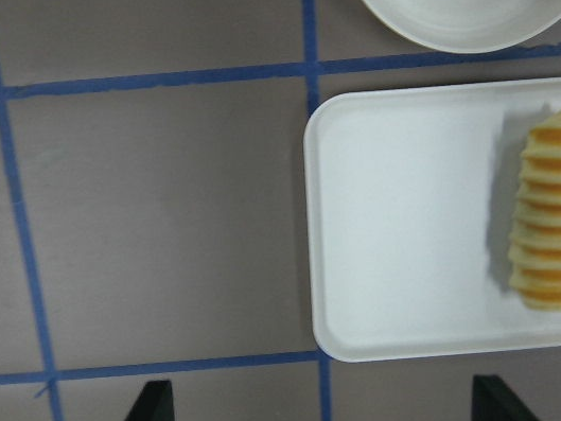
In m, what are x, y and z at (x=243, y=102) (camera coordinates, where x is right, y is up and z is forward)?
(-0.028, 0.083, 0.378)

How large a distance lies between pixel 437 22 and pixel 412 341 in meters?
0.26

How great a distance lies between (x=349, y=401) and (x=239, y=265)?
0.531 feet

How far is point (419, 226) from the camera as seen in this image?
402 mm

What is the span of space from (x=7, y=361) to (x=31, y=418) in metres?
0.06

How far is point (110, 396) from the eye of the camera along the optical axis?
0.44 metres

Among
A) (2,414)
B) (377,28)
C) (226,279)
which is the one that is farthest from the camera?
(2,414)

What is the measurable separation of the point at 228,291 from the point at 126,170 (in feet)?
0.42

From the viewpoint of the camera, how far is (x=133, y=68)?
0.37 meters

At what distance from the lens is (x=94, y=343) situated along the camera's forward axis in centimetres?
42.5

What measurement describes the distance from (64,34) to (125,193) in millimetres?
125

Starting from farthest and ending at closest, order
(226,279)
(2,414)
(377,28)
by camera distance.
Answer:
(2,414) → (226,279) → (377,28)

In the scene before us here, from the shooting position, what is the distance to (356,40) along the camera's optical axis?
1.206 ft

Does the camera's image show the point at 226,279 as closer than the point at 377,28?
No

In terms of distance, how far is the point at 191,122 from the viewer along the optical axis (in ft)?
1.25

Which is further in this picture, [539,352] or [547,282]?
[539,352]

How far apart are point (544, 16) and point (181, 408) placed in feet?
1.41

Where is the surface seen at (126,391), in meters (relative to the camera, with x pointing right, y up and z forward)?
(-0.136, -0.161, 0.437)

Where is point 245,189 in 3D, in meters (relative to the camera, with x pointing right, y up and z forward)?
(-0.028, 0.017, 0.394)

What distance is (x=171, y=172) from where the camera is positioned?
39.0cm

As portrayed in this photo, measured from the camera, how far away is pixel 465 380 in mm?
439

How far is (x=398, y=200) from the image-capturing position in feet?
1.30

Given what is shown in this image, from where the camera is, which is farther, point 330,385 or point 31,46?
point 330,385
